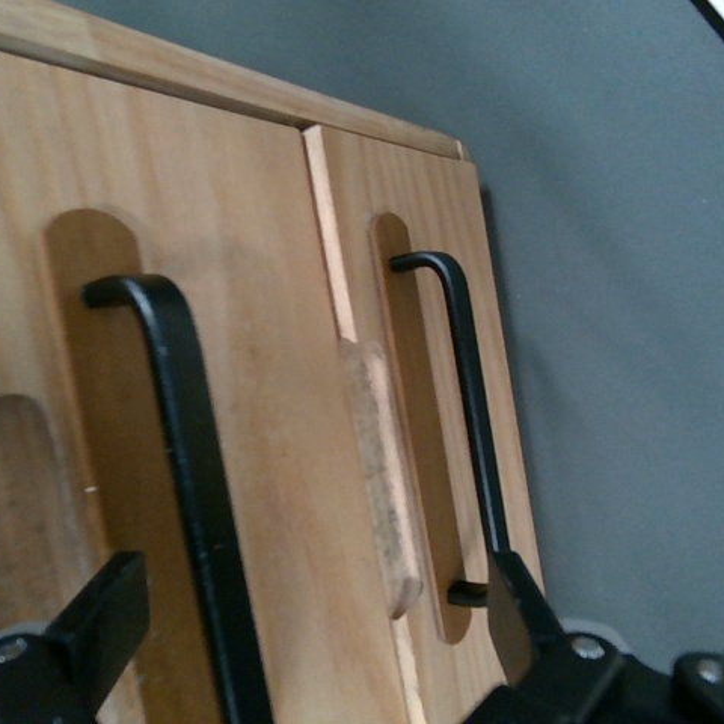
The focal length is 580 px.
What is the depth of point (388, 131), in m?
0.290
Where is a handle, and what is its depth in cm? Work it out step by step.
Pixel: (192, 441)
Opposite edges: (126, 276), (268, 692)
Span in the image = sqrt((268 - 126)^2 + (692 - 276)^2) = 440 px
True span ≈ 10.7 cm
Distance = focal length * true span / span in the image = 580 * 10.7 / 440 = 14.1 cm
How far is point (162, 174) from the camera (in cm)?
17.9
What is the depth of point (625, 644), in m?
0.365
